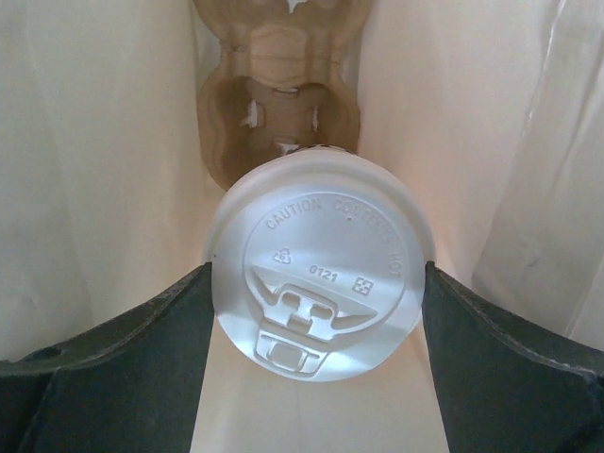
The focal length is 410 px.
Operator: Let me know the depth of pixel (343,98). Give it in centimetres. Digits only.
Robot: 23.3
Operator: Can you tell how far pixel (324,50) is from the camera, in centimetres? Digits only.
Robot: 22.5
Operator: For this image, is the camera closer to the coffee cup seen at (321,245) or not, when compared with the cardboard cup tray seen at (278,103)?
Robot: Yes
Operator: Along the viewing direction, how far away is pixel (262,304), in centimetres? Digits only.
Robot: 15.0
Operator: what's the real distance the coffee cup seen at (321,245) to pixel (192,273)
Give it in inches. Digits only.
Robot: 1.7
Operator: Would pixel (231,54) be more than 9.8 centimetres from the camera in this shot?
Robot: Yes
